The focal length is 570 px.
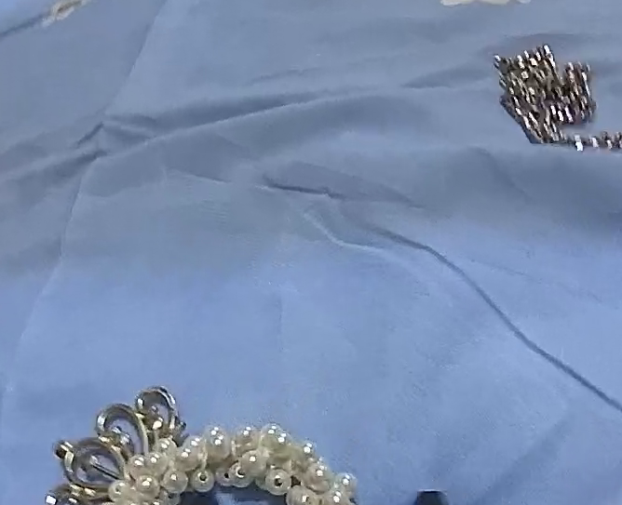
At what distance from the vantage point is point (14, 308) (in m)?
0.190

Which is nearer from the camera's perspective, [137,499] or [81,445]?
[137,499]

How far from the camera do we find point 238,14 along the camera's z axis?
1.024 feet

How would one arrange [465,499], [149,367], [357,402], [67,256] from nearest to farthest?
1. [465,499]
2. [357,402]
3. [149,367]
4. [67,256]

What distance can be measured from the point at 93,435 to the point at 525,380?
11.4 centimetres

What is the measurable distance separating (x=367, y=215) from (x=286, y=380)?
6.1cm

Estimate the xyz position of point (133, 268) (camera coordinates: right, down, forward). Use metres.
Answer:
(-0.060, 0.004, 0.187)

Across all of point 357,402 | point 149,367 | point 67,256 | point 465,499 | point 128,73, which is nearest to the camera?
point 465,499

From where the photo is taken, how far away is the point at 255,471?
4.71 inches

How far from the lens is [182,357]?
6.14 inches

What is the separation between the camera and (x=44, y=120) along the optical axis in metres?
0.289

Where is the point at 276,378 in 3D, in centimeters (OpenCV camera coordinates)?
(-0.9, 3.2, 14.4)

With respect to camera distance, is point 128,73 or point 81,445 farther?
point 128,73

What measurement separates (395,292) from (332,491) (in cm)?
6.1

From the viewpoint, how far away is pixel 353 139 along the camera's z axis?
20.9 cm

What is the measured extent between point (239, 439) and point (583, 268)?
10.1cm

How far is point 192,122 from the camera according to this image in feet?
0.793

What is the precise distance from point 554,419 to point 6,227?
0.742 feet

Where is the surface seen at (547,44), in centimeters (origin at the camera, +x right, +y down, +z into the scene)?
(10.5, -9.9, 23.4)

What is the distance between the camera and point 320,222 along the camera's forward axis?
0.180 meters

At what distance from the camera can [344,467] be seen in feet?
0.401

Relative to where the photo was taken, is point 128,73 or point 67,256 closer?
point 67,256
